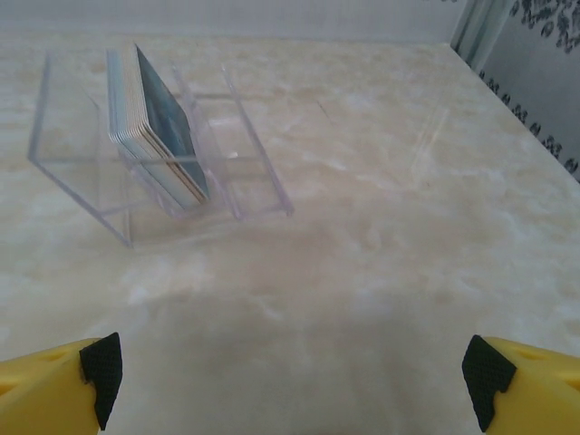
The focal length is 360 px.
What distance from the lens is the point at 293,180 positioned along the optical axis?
23.8 cm

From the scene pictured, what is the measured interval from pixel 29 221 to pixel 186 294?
10.4 centimetres

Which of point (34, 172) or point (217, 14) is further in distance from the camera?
point (217, 14)

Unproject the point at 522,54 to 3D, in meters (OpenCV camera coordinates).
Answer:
(0.254, -0.182, 0.385)

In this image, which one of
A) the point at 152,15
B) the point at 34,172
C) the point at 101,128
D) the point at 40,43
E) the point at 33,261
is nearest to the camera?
the point at 33,261

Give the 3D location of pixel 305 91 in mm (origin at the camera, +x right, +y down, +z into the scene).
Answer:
(14, -117, 318)

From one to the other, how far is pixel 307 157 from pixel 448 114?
0.480 ft

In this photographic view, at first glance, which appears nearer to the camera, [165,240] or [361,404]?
[361,404]

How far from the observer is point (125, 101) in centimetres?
16.5

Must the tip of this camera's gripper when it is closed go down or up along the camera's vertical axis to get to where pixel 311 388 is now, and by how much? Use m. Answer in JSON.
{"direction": "down", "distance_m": 0.036}

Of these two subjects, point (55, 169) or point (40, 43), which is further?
point (40, 43)

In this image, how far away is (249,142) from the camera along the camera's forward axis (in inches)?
10.32

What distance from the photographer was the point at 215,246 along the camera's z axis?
0.649 feet

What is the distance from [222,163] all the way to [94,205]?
0.083m

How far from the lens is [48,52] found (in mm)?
325

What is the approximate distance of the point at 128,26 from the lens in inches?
15.08

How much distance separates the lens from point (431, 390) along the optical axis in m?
0.156

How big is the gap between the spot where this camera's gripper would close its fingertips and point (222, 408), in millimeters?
71

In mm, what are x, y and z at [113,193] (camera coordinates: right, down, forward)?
(-108, -17, 217)

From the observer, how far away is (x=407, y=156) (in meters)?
0.267

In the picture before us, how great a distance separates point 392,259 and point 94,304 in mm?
156

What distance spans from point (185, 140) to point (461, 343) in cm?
18.4

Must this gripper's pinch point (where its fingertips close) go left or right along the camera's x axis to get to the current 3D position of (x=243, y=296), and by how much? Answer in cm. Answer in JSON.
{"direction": "left", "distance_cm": 2.4}

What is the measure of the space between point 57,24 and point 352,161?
35.1 centimetres

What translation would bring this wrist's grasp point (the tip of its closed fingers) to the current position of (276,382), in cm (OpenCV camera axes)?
(-0.6, 3.4, 5.9)

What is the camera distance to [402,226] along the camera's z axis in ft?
0.720

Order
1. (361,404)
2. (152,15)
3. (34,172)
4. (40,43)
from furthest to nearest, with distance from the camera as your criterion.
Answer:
(152,15) → (40,43) → (34,172) → (361,404)
